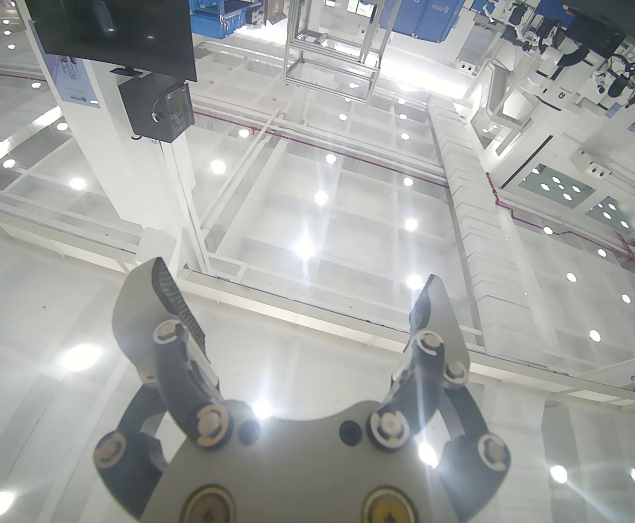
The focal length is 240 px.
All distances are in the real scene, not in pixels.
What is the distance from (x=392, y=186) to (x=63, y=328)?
5464 millimetres

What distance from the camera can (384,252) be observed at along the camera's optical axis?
371.4cm

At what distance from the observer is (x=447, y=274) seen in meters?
3.744

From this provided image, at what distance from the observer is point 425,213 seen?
452.8 centimetres

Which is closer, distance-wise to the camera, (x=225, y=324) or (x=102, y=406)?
(x=102, y=406)

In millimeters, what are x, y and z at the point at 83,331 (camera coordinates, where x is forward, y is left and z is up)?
(2599, 2558, -779)

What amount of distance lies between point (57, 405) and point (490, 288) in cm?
515.3

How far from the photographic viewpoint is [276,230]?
3688 millimetres

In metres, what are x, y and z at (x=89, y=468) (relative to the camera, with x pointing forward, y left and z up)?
(1.979, 2.025, -1.921)

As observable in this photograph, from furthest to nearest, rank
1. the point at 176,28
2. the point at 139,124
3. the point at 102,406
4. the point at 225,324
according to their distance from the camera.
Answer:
1. the point at 225,324
2. the point at 102,406
3. the point at 139,124
4. the point at 176,28

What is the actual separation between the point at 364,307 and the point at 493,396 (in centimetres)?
171.7

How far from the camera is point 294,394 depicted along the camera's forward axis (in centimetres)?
269.1

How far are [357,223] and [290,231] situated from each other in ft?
3.789

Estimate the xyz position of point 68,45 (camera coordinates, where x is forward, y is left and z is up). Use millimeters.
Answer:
(889, 1041, 965)

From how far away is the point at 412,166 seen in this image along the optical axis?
4825 mm

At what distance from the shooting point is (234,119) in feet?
14.347

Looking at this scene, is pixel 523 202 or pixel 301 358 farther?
pixel 523 202

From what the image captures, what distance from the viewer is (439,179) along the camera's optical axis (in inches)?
188.33

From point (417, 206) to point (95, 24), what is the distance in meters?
4.849

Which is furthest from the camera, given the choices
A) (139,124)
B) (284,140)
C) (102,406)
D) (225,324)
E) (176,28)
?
(284,140)

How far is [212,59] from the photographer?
569.3 centimetres

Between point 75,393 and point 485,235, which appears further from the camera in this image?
point 485,235

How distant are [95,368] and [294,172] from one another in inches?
157.64
